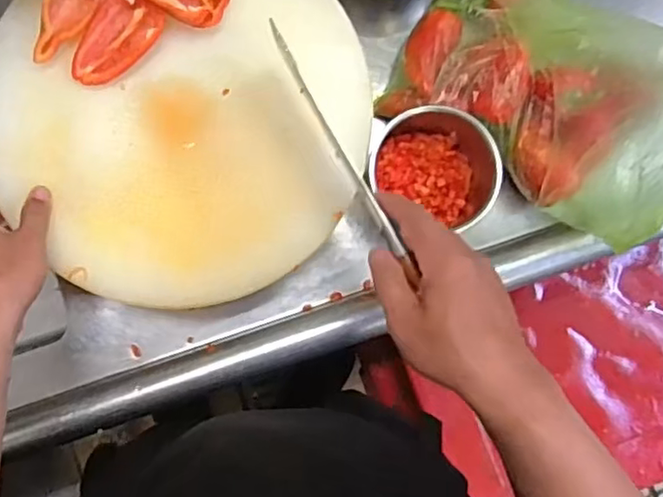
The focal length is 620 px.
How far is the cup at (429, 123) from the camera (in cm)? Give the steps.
Endpoints: (381, 132), (501, 189)
True span ≈ 12.5 cm
Span in pixels = √((501 - 381)² + (189 - 132)²) = 133 px
Depth = focal length · true span / span in pixels = 620 · 12.5 / 133 = 58.3 cm
